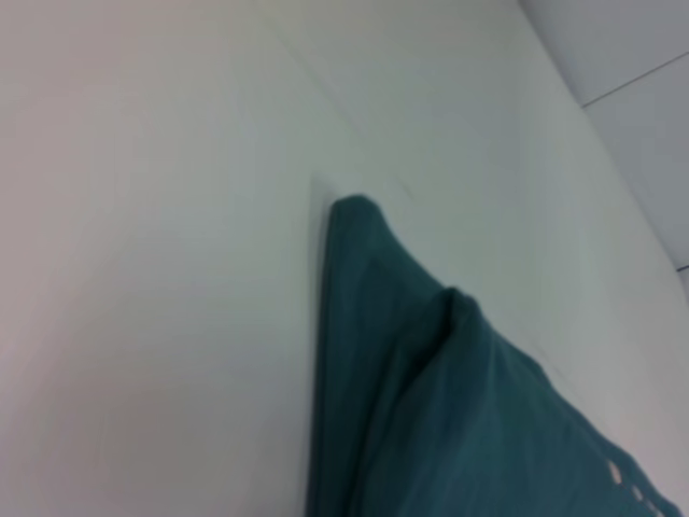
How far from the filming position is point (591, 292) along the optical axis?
0.586 metres

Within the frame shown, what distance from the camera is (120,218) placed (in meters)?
0.183

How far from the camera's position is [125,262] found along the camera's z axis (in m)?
0.179

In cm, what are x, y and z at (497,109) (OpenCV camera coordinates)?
(13.6, -13.1, 56.1)

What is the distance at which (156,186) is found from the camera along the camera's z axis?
19.8 centimetres

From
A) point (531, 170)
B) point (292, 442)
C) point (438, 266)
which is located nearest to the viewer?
point (292, 442)

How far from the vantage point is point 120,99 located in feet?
0.656

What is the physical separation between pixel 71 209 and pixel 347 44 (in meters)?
0.222

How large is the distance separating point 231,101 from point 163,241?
0.078m

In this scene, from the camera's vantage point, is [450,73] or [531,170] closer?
[450,73]

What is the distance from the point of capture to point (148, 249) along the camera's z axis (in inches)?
7.35

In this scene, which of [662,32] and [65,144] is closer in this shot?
[65,144]

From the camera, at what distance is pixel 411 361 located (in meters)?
0.254

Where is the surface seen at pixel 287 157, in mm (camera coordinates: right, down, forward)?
(-20, -42, 263)

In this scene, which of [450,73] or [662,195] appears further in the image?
[662,195]

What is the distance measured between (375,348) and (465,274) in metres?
0.133

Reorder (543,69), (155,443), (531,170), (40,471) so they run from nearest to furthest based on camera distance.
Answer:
1. (40,471)
2. (155,443)
3. (531,170)
4. (543,69)

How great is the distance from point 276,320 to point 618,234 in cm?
68.0

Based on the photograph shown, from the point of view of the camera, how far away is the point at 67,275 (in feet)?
0.534

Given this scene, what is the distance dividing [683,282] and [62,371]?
3.680 feet

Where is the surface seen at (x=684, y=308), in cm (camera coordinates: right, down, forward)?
(52.9, 7.0, 101.3)

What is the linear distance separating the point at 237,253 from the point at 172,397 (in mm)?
59

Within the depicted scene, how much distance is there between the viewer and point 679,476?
0.592 metres
